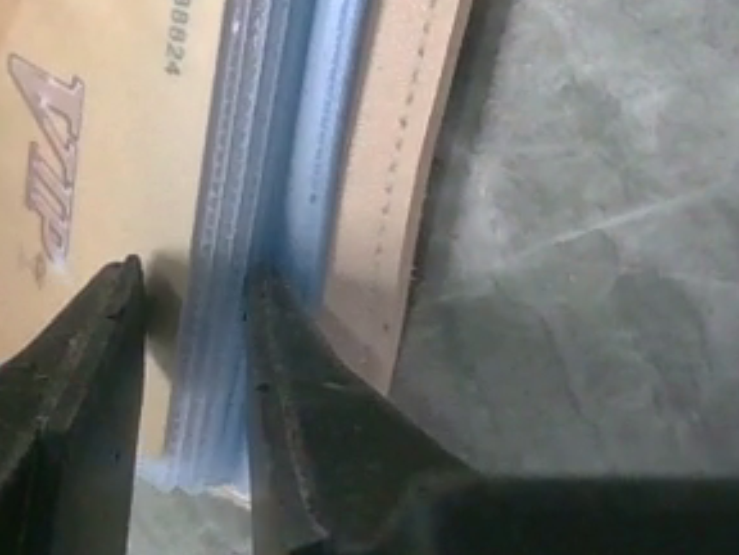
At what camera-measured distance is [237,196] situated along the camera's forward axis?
5.54 inches

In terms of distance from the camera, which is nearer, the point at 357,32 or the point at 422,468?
the point at 422,468

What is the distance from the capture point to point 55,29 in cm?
14.5

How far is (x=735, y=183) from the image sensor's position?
12.8 centimetres

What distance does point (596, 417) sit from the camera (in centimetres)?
14.3

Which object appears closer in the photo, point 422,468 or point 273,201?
point 422,468

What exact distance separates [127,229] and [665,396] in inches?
2.78

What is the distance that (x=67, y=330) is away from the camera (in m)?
0.115

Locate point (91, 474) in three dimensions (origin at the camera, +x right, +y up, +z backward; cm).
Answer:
(-2.4, -1.6, -9.4)

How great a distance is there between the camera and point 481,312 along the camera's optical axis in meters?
0.146

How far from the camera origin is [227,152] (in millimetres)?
138

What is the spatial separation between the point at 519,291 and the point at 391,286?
1.6 centimetres

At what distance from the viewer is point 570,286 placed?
0.460 ft

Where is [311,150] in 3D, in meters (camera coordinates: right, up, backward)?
(-0.008, 0.016, -0.141)

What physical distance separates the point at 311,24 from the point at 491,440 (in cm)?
5.9

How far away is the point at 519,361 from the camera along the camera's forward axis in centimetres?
14.6

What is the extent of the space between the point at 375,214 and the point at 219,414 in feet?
0.117

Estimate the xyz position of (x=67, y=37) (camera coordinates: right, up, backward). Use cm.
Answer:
(-4.1, 3.2, -14.4)

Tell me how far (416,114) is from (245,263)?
30 millimetres

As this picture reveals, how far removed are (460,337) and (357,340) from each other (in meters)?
0.014
